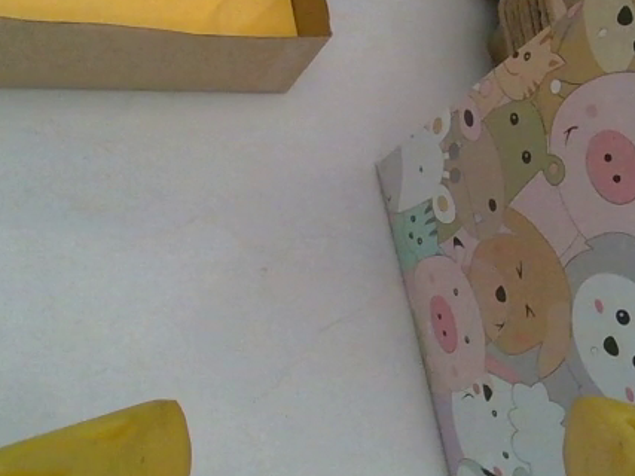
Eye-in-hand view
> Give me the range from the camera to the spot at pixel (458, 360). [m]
0.292
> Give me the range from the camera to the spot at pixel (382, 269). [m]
0.331
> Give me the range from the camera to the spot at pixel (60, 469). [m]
0.075
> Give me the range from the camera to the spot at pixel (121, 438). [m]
0.081
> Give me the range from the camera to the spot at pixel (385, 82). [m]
0.367
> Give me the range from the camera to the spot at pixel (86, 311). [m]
0.262
